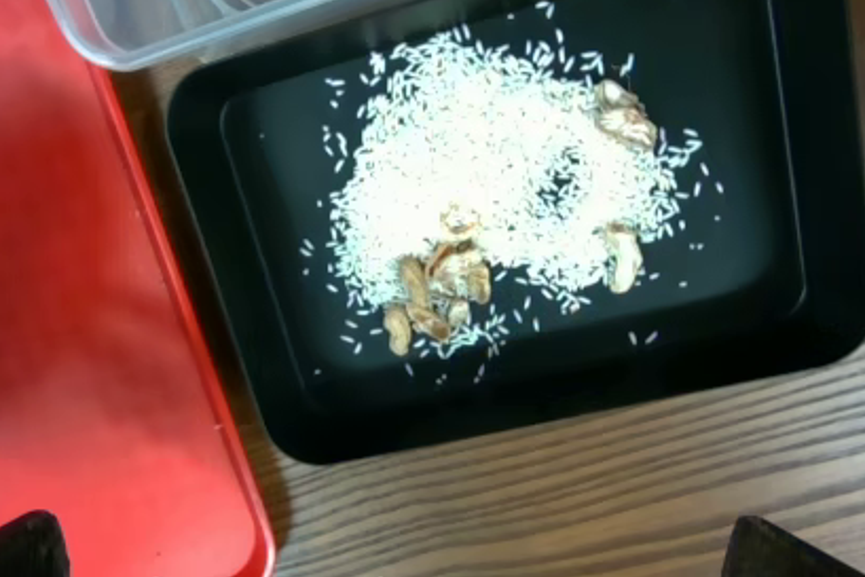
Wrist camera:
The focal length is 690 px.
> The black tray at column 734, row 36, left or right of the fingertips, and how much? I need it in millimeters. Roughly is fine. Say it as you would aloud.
right by one hundred forty-four millimetres
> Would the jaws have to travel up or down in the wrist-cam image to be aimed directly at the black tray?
up
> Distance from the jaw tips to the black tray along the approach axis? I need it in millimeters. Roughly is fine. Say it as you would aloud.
two hundred forty millimetres
